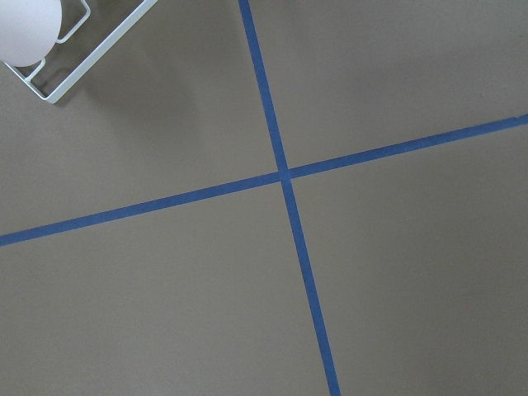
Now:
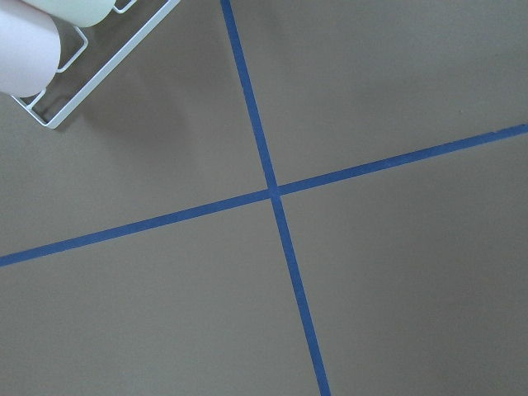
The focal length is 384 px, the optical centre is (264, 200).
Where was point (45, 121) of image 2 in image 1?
[45, 95]
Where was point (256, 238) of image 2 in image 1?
[264, 222]
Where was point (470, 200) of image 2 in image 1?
[488, 187]
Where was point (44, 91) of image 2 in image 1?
[44, 63]
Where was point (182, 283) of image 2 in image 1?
[187, 268]
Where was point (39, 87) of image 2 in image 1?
[36, 57]
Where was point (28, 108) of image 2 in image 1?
[27, 81]
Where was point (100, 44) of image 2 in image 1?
[102, 14]
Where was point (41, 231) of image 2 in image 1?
[40, 211]
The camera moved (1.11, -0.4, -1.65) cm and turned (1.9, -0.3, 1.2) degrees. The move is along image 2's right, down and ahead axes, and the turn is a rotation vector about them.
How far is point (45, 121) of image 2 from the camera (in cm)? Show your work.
In image 1: (45, 95)
Lens distortion: small
With the camera's turn undone = (45, 95) rotated by (-1.9, 0.3, -1.2) degrees = (47, 113)
Shift in y = 113 - 121 = -8 px, too small to triangulate
Depth ≈ 38.9 cm
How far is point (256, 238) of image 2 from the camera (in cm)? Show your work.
In image 1: (264, 222)
Lens distortion: small
With the camera's turn undone = (264, 222) rotated by (-1.9, 0.3, -1.2) degrees = (267, 235)
Shift in x = 267 - 256 = 11 px
Pixels from centre = 267 - 264 = 3 px
Depth = (focal length * move right - pixels from centre * move ahead) / shift = (384 * 1.11 - 3 * (-1.65)) / 11 = (426.24 - (-4.95)) / 11 = 431.19 / 11 = 39.2 cm
